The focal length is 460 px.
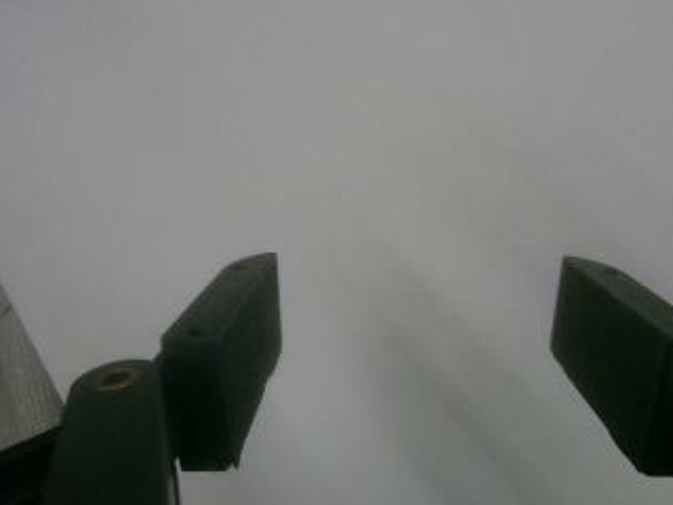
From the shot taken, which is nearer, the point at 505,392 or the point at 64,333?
the point at 505,392

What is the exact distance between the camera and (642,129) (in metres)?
0.19

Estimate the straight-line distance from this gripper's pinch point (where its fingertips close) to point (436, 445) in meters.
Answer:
0.07

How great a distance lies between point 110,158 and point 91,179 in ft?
0.04

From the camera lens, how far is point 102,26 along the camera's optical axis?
0.25 m

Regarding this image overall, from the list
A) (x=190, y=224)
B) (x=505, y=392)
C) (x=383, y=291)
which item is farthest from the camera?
(x=190, y=224)

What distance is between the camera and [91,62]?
24.3cm

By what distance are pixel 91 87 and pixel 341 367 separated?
188mm

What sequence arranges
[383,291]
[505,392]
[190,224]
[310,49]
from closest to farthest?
[505,392], [383,291], [190,224], [310,49]

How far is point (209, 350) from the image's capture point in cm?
6.9

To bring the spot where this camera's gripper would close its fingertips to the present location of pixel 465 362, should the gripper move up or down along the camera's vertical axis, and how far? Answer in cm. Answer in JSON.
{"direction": "down", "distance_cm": 3.2}

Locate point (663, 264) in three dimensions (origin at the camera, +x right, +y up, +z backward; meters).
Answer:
(0.123, -0.004, -0.160)

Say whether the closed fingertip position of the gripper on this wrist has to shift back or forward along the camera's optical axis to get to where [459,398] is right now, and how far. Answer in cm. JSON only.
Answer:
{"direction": "forward", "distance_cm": 4.2}

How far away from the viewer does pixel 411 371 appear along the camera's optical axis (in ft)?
0.52

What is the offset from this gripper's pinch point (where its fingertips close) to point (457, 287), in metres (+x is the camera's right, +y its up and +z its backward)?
(0.027, -0.007, -0.058)

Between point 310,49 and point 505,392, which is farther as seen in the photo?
point 310,49

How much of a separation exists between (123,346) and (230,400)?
0.12 metres

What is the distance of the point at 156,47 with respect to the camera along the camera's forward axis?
0.794 ft

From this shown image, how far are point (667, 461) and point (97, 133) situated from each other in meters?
0.24

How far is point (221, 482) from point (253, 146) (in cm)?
13.5

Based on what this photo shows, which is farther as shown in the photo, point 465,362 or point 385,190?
point 385,190

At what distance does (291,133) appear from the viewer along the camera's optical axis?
20.9cm

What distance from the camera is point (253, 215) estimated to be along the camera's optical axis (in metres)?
0.19

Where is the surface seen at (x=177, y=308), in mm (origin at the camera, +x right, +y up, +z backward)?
(-61, -21, -182)

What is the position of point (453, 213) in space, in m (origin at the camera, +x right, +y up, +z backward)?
(0.047, 0.016, -0.182)

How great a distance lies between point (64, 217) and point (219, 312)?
163 millimetres

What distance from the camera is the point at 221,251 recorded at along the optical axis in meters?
0.19
